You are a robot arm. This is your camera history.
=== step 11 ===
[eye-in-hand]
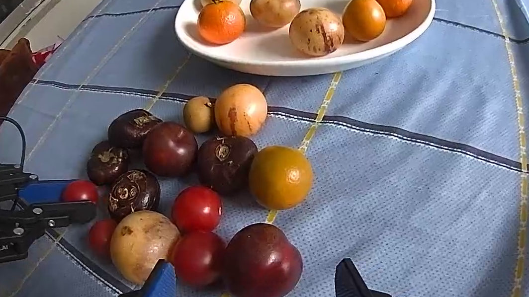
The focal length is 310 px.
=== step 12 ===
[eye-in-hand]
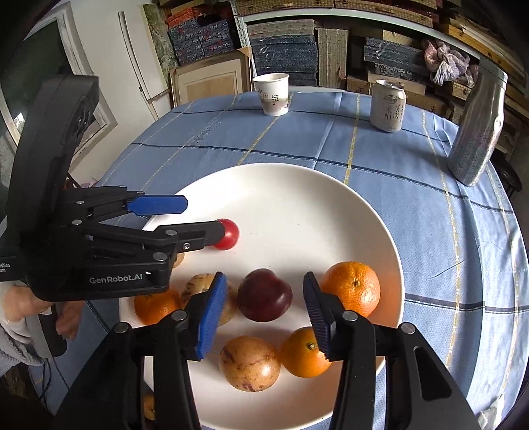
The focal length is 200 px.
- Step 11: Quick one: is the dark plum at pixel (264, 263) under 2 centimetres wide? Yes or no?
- No.
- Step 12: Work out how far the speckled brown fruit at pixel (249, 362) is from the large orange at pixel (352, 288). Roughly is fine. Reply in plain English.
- About 8 centimetres, straight-line.
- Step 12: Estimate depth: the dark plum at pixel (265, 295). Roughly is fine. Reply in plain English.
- Close to 13 centimetres.
